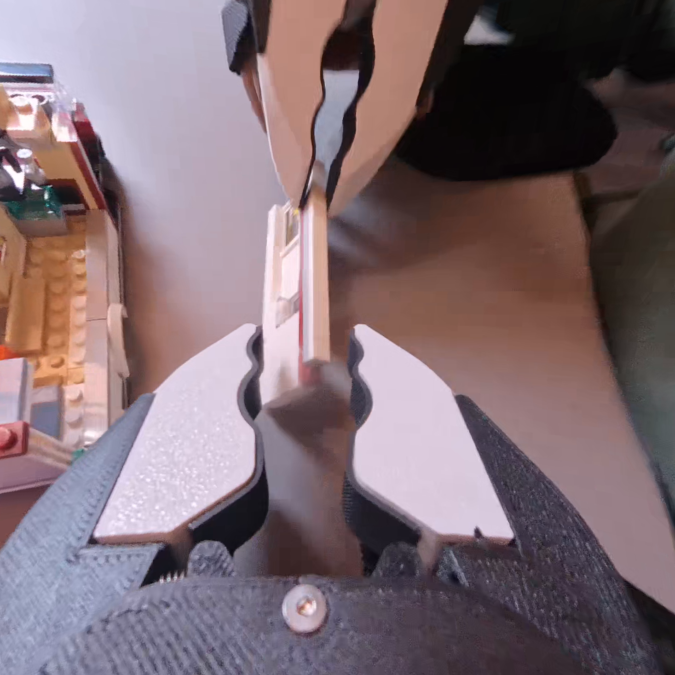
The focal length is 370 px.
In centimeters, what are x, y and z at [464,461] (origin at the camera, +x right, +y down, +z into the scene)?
(2.6, 2.6, 7.7)

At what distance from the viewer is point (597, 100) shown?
30.4 centimetres

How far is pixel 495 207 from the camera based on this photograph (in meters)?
0.254

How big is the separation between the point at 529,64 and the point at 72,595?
1.315ft

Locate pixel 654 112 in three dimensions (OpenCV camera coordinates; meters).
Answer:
(1.495, -1.053, 1.959)

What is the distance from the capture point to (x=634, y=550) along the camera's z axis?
0.546 ft

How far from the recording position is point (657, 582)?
162mm

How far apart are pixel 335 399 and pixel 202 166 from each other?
15.9cm

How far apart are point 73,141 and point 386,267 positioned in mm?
150

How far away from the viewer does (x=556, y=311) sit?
0.730 ft

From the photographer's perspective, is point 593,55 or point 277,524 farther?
point 593,55

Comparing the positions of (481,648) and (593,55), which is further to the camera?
(593,55)

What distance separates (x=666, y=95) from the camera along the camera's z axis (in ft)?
6.482

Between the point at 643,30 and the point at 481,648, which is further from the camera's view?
the point at 643,30

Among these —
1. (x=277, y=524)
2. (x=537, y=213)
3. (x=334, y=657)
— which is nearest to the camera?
(x=334, y=657)

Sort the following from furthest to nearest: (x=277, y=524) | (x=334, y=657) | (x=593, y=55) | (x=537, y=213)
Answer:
(x=593, y=55), (x=537, y=213), (x=277, y=524), (x=334, y=657)

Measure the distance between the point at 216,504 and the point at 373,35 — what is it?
171 mm

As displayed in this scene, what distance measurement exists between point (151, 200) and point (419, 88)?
0.143 meters

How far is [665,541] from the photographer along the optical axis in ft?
0.561

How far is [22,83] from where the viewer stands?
0.454 feet

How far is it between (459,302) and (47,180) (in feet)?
0.652

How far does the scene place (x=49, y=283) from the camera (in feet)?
0.473

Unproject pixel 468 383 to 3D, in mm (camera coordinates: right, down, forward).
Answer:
(64, 24, 188)
